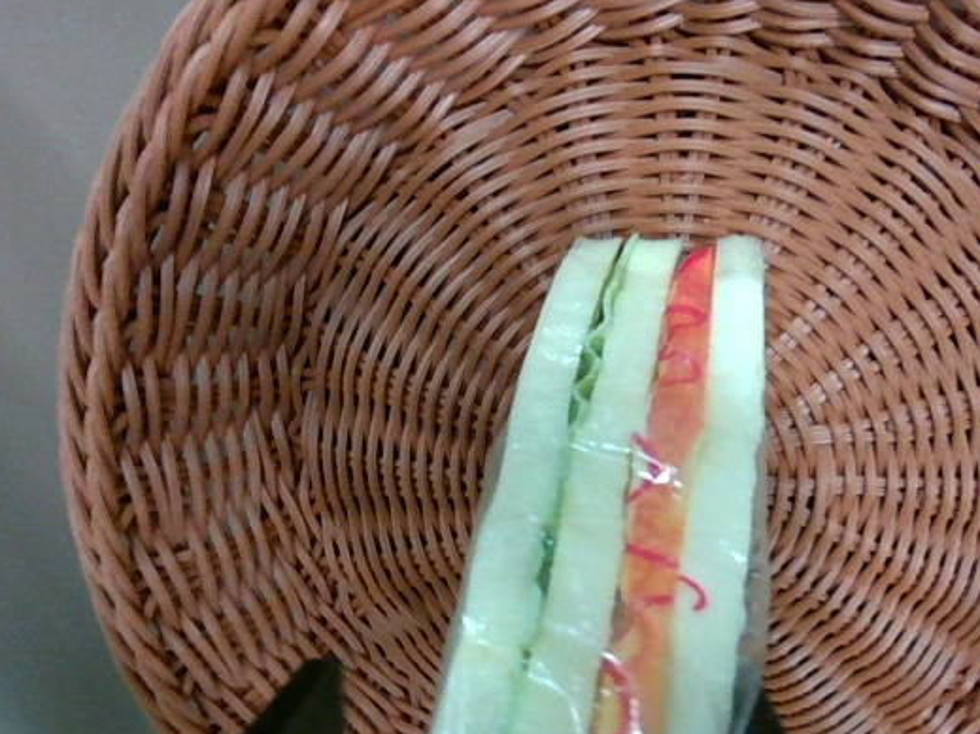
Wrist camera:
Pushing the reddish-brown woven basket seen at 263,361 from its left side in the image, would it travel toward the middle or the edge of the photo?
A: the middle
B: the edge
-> A
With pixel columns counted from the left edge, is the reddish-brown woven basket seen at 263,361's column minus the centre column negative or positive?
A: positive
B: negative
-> B
